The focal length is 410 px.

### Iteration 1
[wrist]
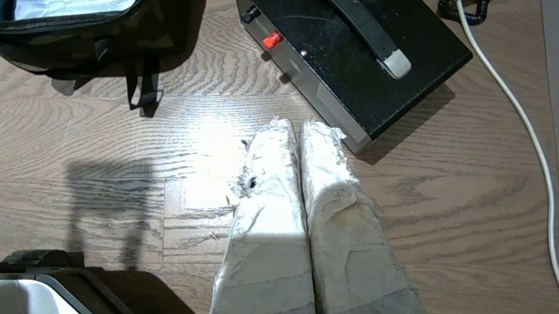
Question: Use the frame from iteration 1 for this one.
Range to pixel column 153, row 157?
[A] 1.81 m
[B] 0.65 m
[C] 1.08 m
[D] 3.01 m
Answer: [B]


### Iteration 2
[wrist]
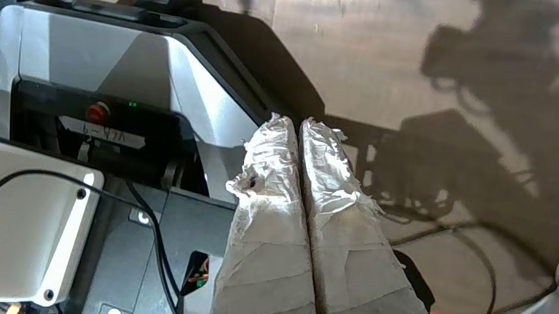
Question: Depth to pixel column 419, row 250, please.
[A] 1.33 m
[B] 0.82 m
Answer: [B]

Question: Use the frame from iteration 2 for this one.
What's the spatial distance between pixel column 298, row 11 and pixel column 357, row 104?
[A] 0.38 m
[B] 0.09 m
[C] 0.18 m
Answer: [C]


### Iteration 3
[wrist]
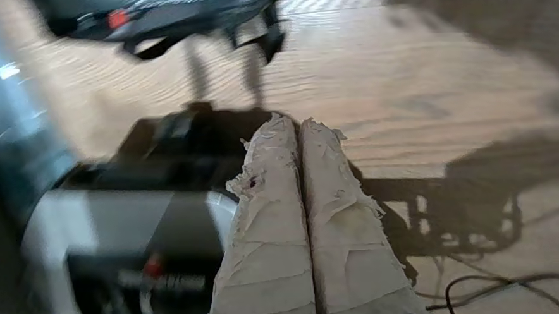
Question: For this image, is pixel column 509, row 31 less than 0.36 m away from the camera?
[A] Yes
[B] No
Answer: [B]

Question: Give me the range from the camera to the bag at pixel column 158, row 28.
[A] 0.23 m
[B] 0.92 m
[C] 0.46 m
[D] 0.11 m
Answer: [C]


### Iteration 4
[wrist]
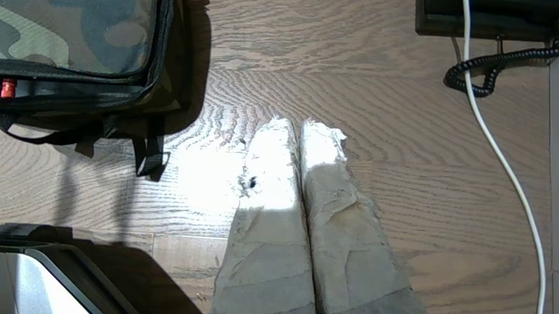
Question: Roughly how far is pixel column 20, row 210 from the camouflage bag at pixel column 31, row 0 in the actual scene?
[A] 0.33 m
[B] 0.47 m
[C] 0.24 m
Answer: [A]

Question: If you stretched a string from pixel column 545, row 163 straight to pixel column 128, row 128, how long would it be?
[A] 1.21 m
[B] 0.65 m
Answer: [B]


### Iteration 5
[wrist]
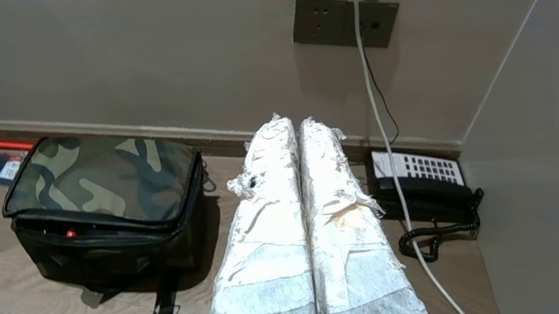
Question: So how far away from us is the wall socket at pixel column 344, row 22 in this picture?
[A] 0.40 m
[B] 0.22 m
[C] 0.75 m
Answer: [C]

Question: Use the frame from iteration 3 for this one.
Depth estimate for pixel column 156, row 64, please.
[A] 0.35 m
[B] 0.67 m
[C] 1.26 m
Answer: [B]

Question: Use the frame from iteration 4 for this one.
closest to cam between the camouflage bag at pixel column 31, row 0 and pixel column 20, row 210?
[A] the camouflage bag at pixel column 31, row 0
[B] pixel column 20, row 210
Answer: [A]

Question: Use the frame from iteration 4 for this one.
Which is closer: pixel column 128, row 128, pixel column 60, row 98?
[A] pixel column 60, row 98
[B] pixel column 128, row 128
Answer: [A]

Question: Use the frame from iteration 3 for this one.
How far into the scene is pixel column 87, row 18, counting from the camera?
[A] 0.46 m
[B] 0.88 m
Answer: [A]

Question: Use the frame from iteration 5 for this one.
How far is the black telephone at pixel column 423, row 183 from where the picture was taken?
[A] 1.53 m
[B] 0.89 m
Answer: [B]

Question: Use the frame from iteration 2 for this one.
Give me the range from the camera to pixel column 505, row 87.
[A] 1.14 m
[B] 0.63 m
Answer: [B]

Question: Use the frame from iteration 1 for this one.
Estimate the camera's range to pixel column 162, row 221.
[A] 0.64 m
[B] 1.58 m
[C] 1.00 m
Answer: [A]

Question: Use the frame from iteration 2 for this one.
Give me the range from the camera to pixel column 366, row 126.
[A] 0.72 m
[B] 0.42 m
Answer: [A]

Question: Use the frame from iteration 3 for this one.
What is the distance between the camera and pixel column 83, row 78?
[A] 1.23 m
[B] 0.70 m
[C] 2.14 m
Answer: [B]

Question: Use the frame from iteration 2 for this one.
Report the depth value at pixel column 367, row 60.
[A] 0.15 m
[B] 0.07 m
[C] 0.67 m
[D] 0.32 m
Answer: [C]

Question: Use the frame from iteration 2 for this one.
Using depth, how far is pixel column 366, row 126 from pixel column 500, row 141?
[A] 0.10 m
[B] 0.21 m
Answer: [B]

